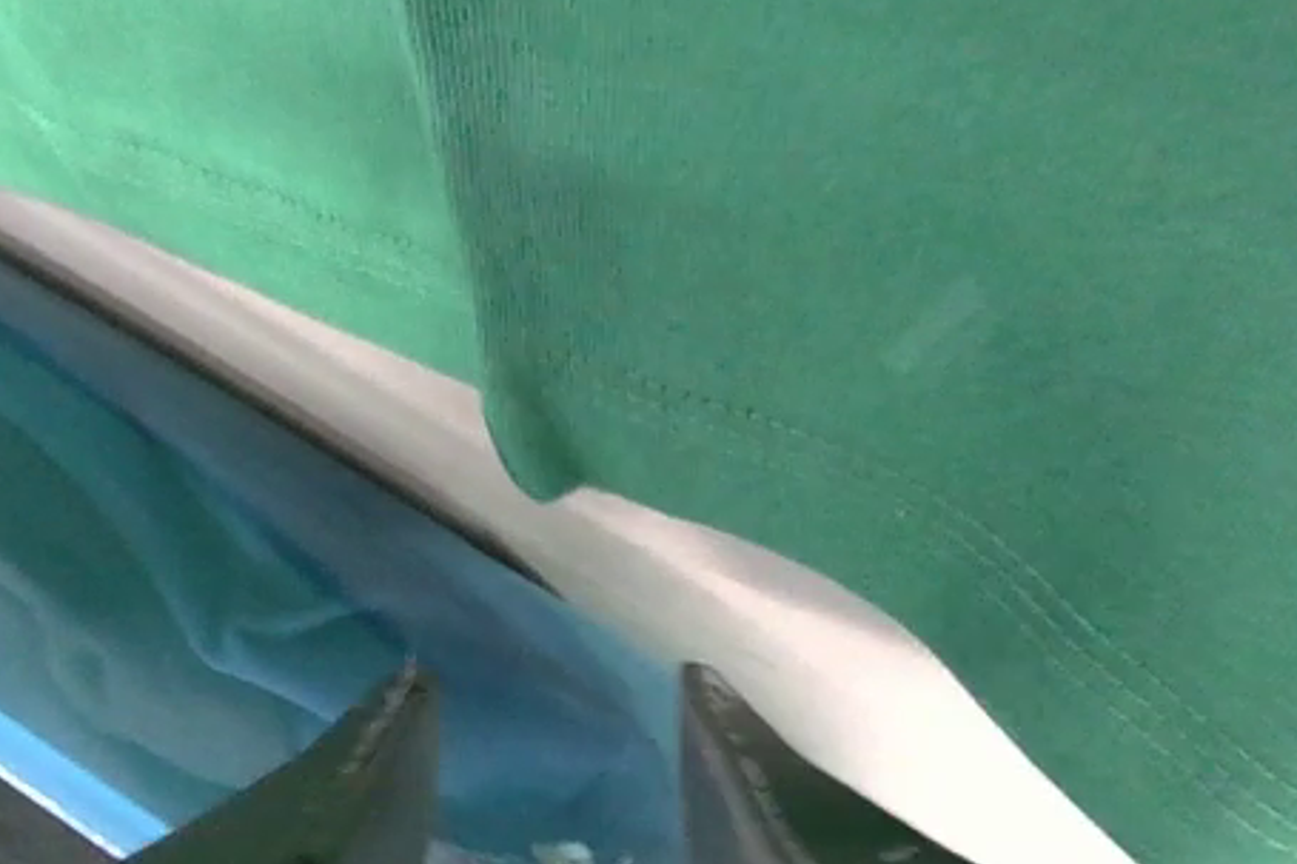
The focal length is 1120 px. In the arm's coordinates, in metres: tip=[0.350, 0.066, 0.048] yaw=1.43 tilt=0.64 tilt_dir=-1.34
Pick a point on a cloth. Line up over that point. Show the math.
Cloth: at (939, 229)
Spot straight below the gripper: (669, 530)
Offset right in the image ~ 0.020 m
Offset up in the image ~ 0.075 m
Image right, in the arm's axes = (cos(yaw), sin(yaw)) = (cos(1.43), sin(1.43)) = (0.140, 0.990)
Image up, in the arm's axes = (-sin(yaw), cos(yaw)) = (-0.990, 0.140)
Move = offset right * image right + offset up * image up = 0.020 * (0.140, 0.990) + 0.075 * (-0.990, 0.140) = (-0.071, 0.030) m
Target = tip + move = (0.350, 0.066) + (-0.071, 0.030) = (0.279, 0.096) m
Distance to move = sqrt((-0.071)**2 + 0.030**2) = 0.077 m
Lined up before the move (within 0.02 m)? 0.077 >= 0.02, so no
